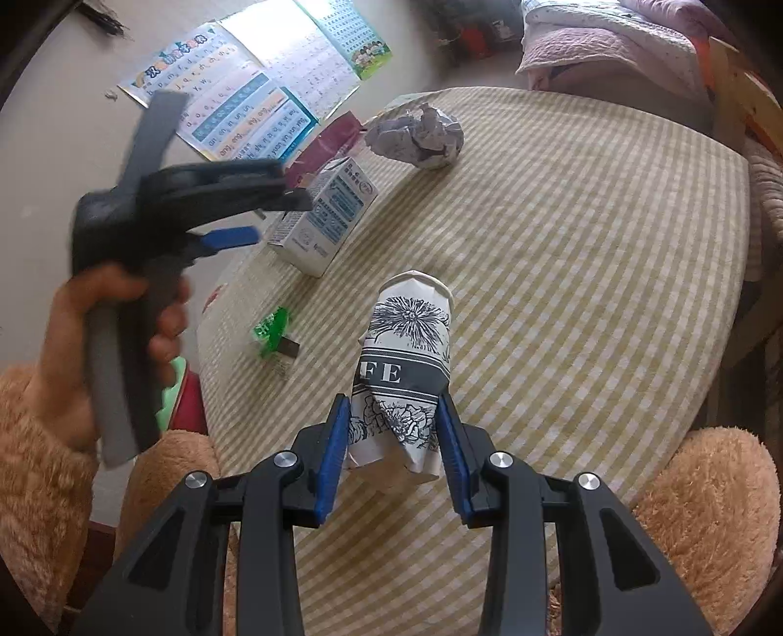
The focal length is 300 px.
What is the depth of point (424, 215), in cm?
23.1
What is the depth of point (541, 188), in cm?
18.2
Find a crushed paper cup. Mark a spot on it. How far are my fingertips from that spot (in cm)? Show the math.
Where the fingertips would meet: at (394, 412), depth ≈ 12.9 cm
Crushed paper cup: at (405, 382), depth ≈ 11.5 cm
Forward = object depth - fingertip depth = 11.5 - 12.9 = -1.4 cm
Right of the fingertips ≈ 0.4 cm
Down from the fingertips ≈ -1.6 cm
Straight-line distance = √(forward² + right² + down²) = √((-1.4)² + 0.4² + (-1.6)²) = 2.2 cm
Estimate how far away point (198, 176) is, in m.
0.11
